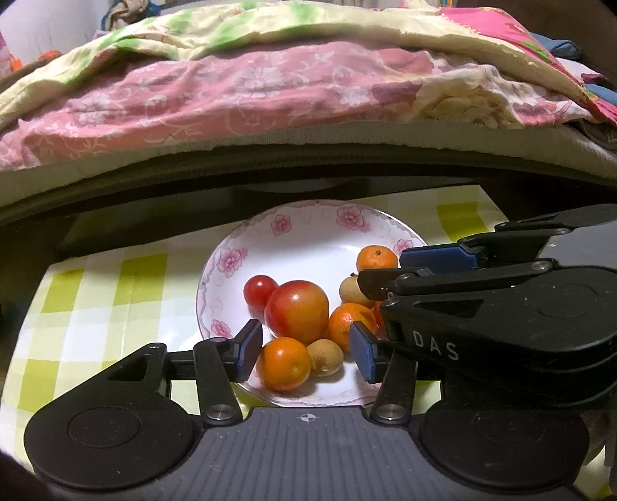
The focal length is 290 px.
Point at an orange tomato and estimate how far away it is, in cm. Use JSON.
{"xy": [284, 364], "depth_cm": 15.1}
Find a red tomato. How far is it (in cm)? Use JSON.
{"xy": [260, 288], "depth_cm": 20.1}
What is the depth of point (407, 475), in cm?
4.1
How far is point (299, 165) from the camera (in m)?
0.26
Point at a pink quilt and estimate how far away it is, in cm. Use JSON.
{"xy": [150, 103], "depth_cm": 18.8}
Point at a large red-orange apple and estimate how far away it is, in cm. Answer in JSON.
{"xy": [296, 308], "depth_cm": 17.5}
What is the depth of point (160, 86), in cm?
19.0
